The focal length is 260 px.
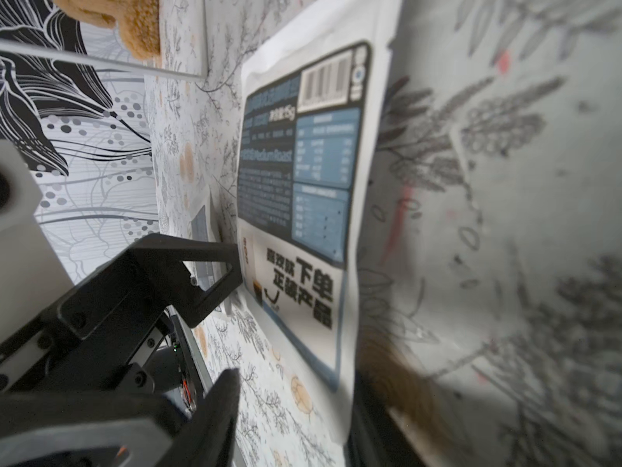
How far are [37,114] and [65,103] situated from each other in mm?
52

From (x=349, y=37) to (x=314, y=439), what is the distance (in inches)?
5.98

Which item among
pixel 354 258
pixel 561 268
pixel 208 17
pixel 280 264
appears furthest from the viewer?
pixel 208 17

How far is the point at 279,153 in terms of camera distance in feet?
0.318

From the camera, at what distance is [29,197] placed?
4.36 inches

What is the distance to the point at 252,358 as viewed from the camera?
0.598ft

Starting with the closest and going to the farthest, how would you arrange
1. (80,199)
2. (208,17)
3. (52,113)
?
(208,17) < (52,113) < (80,199)

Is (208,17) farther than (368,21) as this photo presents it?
Yes

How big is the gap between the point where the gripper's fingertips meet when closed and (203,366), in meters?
0.304

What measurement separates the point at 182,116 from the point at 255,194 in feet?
0.713

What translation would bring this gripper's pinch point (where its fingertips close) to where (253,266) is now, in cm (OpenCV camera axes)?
(-2.0, -3.6, 2.8)

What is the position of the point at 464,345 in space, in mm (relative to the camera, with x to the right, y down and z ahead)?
(36, 25, 65)

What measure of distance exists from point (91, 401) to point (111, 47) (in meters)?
0.687

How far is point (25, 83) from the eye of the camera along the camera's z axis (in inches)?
17.45

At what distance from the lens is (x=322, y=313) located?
83mm

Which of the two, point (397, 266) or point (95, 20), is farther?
point (95, 20)

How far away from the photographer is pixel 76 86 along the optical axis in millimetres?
487

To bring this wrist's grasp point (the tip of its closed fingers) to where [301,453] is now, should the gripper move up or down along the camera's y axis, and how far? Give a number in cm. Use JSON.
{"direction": "down", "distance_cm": 5.9}

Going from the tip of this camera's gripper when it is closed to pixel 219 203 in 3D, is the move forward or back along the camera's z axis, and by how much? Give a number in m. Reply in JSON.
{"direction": "forward", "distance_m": 0.108}

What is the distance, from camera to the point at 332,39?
76mm

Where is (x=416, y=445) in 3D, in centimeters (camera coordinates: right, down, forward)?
(3.1, 5.8, 8.0)

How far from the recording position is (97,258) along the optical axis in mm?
578

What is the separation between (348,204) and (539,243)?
0.130ft

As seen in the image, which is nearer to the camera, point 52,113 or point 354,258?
point 354,258

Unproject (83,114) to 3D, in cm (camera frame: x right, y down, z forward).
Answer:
(-47.5, -23.2, 50.4)

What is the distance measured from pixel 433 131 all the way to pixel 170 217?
1.479ft

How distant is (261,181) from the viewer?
108mm
